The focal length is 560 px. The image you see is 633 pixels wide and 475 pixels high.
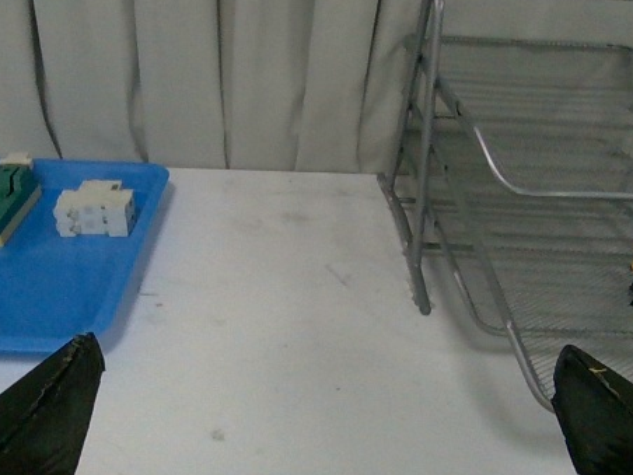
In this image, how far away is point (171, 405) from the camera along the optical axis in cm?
40.6

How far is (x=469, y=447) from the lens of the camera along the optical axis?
0.403 metres

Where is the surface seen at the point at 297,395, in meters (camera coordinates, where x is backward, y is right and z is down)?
(-0.428, -0.015, 0.120)

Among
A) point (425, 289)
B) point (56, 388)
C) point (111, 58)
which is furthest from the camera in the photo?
point (111, 58)

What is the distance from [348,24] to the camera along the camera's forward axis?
24.41 inches

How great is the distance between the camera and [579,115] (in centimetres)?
71.2

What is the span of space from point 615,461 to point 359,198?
2.038 feet

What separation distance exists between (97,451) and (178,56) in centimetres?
44.0

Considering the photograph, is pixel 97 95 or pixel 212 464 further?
pixel 97 95

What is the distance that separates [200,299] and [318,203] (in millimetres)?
222

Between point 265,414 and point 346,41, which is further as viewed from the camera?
point 346,41

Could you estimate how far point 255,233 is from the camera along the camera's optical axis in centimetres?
61.6

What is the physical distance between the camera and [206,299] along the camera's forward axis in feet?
1.692

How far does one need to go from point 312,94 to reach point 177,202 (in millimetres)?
209

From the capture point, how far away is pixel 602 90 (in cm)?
63.4

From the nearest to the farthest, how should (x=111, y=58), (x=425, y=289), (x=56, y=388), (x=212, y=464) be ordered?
1. (x=56, y=388)
2. (x=212, y=464)
3. (x=425, y=289)
4. (x=111, y=58)

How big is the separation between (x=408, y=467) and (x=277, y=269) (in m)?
0.238

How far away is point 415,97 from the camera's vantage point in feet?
2.145

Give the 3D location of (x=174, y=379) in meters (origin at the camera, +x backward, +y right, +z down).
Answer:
(-0.429, -0.111, 0.110)

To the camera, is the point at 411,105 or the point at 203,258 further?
the point at 411,105

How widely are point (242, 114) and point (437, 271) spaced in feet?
0.982

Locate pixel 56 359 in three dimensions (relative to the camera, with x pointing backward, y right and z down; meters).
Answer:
(-0.086, -0.041, 0.019)

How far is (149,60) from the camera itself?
0.627 metres
